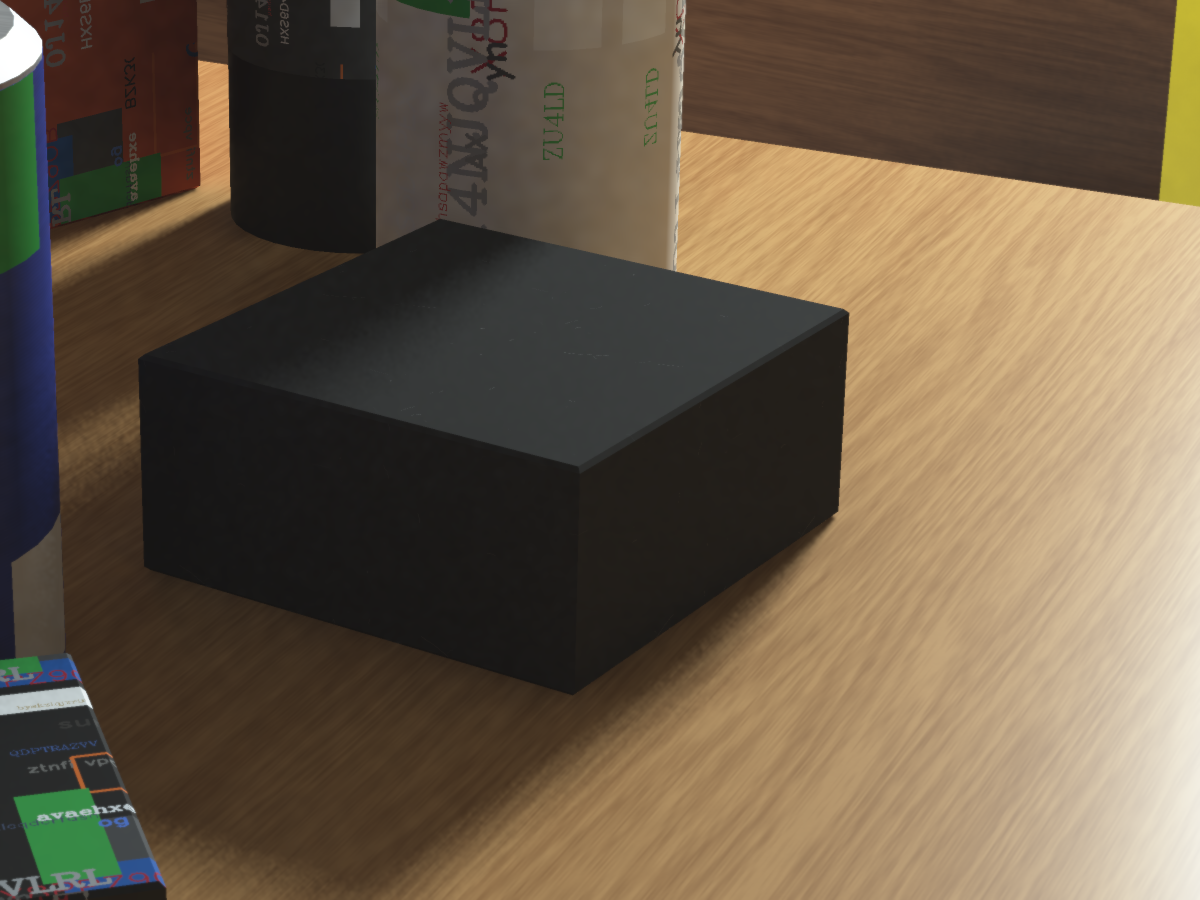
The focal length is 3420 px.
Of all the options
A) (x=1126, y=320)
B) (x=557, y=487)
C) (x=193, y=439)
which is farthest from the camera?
(x=1126, y=320)

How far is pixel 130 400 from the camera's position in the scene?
2.213 ft

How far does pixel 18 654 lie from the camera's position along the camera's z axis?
0.54 metres

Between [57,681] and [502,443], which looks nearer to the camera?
[57,681]

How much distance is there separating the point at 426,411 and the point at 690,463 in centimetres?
4.6

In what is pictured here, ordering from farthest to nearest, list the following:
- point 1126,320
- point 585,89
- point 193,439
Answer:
point 1126,320
point 585,89
point 193,439

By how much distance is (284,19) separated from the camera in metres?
0.74

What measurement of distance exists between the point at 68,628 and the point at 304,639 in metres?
0.04

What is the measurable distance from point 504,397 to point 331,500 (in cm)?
3.4

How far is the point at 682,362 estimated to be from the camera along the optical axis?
0.59 m

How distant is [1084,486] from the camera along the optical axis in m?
0.65

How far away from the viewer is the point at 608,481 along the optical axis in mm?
551

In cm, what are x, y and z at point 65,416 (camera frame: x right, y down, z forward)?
(-10.4, -0.7, 66.6)

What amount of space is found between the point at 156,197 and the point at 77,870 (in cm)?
36.2

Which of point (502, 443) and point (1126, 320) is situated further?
point (1126, 320)

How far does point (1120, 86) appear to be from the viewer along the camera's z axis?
11.420 feet

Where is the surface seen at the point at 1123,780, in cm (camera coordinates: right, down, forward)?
(8.2, 5.2, 53.5)

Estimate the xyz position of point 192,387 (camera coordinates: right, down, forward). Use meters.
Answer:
(-0.069, -0.011, 0.580)

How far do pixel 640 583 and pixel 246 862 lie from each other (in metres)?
0.10

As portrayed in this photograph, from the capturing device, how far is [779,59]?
3.70m

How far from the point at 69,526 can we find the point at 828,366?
0.14 meters

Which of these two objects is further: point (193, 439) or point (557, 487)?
point (193, 439)

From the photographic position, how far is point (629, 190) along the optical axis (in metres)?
0.69
